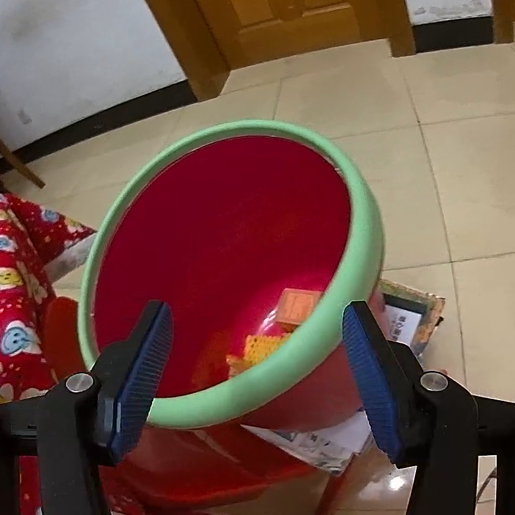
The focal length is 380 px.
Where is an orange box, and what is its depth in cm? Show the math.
Position in the image: (300, 305)
Endpoints: (285, 327), (304, 289)
Span in pixels = sqrt((304 - 285)**2 + (327 - 289)**2) = 42 px
Physical span ~ 5.0 cm
Depth = focal length * physical span / span in pixels = 380 * 5.0 / 42 = 45.2 cm
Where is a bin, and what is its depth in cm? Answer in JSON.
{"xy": [355, 197], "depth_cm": 22.1}
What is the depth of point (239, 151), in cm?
33.5
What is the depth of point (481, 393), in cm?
53.0
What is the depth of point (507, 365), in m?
0.541
